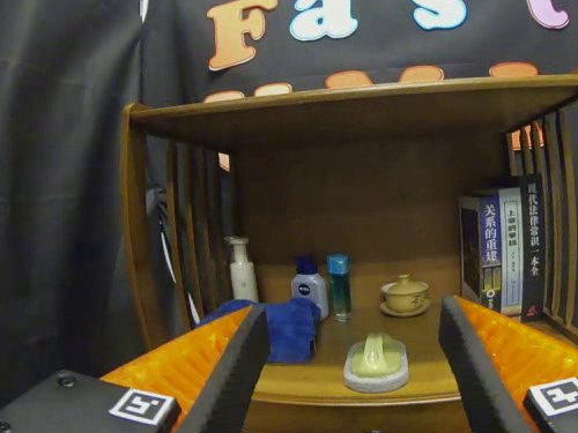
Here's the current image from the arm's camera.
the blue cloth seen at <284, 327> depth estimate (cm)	54.0
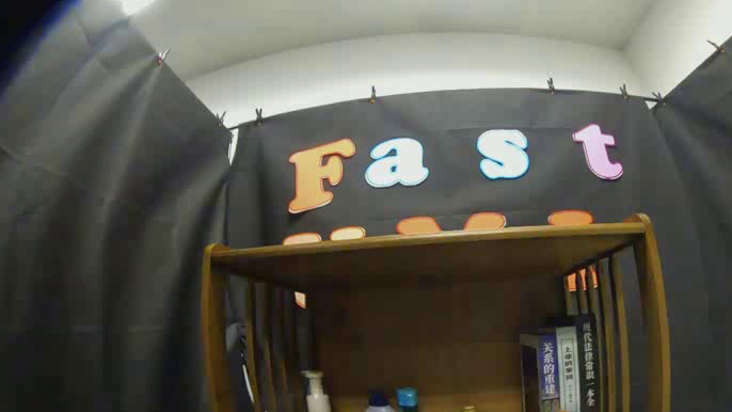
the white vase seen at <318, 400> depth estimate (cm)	57.5
